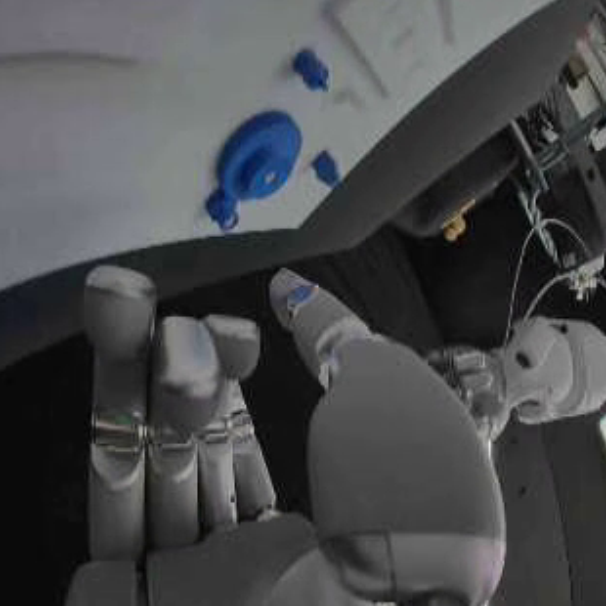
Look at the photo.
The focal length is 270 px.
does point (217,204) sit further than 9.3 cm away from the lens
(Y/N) Y
